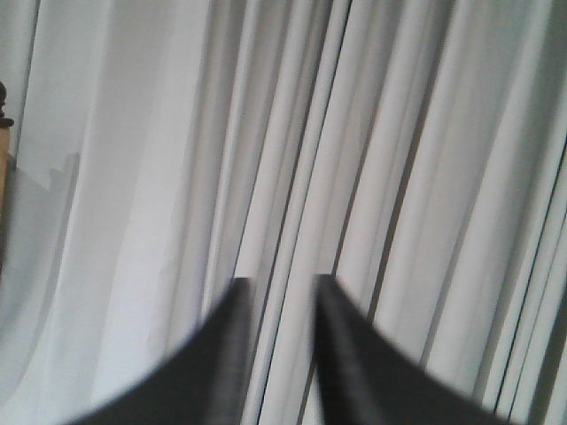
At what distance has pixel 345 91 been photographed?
3.229 feet

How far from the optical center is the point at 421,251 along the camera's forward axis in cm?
102.0

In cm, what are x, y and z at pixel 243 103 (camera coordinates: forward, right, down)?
(103.3, -9.7, -22.2)

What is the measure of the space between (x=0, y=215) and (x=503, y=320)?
1143 millimetres

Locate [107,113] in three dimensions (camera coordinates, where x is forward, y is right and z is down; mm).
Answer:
(989, -395, -188)

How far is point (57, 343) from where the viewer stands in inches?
38.76

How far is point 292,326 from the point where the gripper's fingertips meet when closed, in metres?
0.97

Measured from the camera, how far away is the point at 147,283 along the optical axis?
100.6 centimetres

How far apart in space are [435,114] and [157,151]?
625mm

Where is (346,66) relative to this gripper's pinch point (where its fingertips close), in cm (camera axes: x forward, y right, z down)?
(85.1, 13.7, -31.8)

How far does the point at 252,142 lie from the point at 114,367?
2.001ft

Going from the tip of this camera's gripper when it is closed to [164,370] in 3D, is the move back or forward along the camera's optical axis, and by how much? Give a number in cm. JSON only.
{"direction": "back", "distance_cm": 4.6}

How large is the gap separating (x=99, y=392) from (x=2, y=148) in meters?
0.59

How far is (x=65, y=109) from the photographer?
1.06 metres

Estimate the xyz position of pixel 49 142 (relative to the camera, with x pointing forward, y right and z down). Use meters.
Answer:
(1.064, -0.565, -0.131)

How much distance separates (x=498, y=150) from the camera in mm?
940

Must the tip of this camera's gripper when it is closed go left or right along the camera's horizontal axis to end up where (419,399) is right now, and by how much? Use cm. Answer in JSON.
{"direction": "right", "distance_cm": 1.9}

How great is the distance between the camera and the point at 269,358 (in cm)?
107.1

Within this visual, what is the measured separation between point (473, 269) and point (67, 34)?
1.08 m

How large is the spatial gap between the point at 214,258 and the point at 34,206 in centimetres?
45.9

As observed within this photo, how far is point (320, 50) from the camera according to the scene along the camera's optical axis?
1022 millimetres

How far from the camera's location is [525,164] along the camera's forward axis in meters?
0.96
